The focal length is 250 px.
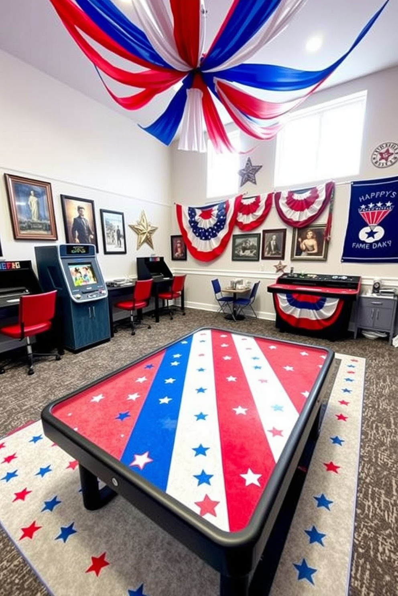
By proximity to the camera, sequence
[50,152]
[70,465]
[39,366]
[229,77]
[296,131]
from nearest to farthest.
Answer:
1. [70,465]
2. [229,77]
3. [39,366]
4. [50,152]
5. [296,131]

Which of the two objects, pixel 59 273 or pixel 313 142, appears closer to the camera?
pixel 59 273

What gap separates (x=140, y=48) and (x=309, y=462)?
3.28 metres

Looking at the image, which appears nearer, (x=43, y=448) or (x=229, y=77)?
(x=43, y=448)

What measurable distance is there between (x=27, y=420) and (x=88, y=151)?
423 centimetres

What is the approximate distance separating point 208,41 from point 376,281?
4102mm

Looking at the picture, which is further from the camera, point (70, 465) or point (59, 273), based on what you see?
point (59, 273)

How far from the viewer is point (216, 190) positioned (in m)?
5.60

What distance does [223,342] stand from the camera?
2.23 m

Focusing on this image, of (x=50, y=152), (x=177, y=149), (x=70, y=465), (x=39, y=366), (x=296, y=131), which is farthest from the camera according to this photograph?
(x=177, y=149)

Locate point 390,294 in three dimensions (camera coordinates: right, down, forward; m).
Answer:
(2.99, -0.05, 3.84)

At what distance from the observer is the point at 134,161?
16.9 ft

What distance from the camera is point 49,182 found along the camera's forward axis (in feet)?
12.4

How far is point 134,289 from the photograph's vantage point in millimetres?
4340

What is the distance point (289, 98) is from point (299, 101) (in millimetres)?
2472

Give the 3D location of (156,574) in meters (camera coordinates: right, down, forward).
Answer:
(-0.19, 1.27, 1.13)

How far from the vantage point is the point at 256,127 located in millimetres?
2996

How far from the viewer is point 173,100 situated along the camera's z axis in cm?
247

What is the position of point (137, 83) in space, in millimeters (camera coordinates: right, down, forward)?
(-551, -1914, 2189)

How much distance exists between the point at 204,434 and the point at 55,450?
1.40 metres

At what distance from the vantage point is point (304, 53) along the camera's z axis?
327 centimetres

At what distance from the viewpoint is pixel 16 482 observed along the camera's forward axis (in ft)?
5.28

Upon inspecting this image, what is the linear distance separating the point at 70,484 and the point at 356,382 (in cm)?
283
